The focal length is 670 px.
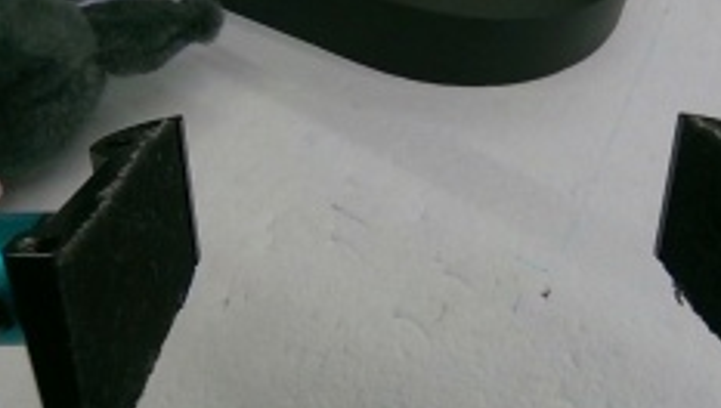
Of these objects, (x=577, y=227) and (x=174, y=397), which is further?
(x=577, y=227)

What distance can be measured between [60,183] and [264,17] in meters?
0.09

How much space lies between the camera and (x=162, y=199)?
9.9cm

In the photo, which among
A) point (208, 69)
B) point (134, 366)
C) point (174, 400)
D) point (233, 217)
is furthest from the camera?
point (208, 69)

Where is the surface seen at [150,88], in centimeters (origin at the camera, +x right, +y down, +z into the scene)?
(-7.0, -3.9, 22.6)

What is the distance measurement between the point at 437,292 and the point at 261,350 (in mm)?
50

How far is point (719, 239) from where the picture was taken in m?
0.10

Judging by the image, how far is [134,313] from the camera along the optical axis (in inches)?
3.51

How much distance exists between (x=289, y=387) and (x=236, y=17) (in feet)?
0.48

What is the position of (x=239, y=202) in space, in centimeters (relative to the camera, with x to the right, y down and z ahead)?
(-3.6, 0.0, 19.9)

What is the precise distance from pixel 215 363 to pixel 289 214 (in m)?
0.05

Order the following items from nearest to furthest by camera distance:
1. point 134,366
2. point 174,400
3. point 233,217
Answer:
point 134,366 < point 174,400 < point 233,217

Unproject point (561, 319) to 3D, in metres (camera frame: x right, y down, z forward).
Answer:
(0.055, 0.032, 0.182)

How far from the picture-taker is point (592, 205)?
0.681ft

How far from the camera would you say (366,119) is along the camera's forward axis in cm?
22.3

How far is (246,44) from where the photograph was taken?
24.2cm

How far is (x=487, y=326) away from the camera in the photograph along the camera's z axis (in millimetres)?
180

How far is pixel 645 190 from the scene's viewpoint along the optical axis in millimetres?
212

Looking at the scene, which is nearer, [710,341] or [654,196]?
[710,341]

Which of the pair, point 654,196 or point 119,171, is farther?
point 654,196

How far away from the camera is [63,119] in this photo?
17.9 centimetres

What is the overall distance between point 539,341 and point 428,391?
34 mm

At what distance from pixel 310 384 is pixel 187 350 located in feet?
0.11
